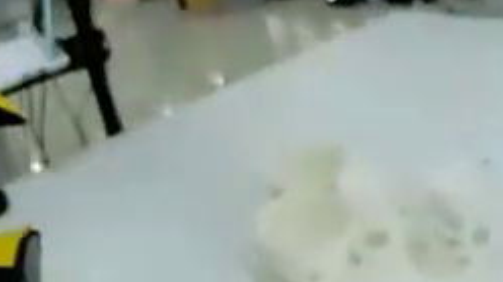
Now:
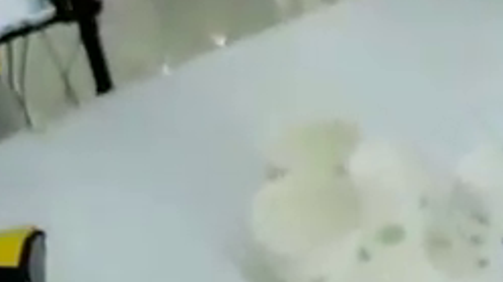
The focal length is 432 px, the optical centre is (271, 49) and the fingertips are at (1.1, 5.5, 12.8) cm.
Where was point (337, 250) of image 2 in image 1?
[330, 251]
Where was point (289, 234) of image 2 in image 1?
[288, 241]
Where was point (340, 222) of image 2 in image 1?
[331, 229]
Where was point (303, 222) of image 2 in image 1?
[299, 230]
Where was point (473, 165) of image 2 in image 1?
[446, 178]
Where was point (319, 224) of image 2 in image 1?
[314, 230]
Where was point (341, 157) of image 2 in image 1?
[333, 176]
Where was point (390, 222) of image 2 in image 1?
[375, 228]
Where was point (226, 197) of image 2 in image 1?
[230, 219]
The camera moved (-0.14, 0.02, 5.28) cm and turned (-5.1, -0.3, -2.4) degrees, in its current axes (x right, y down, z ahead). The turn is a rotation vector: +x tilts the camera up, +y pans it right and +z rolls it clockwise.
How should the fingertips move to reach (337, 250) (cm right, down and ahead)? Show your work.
Same point in image 1: (330, 251)
Lens distortion: too large to triangulate
Estimated depth: about 22.3 cm
Right of the camera: about 3.8 cm
Down from the camera: about 11.4 cm
Offset = (right, down, depth) - fingertips = (3.8, 11.4, 22.3) - (1.1, 5.5, 12.8) = (2.7, 5.9, 9.5) cm
Between the fingers? no
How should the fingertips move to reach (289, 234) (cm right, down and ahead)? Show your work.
Same point in image 1: (288, 241)
Lens distortion: too large to triangulate
Estimated depth: about 22.5 cm
Right of the camera: about 1.0 cm
Down from the camera: about 10.3 cm
Offset = (right, down, depth) - fingertips = (1.0, 10.3, 22.5) - (1.1, 5.5, 12.8) = (-0.1, 4.8, 9.7) cm
Between the fingers? no
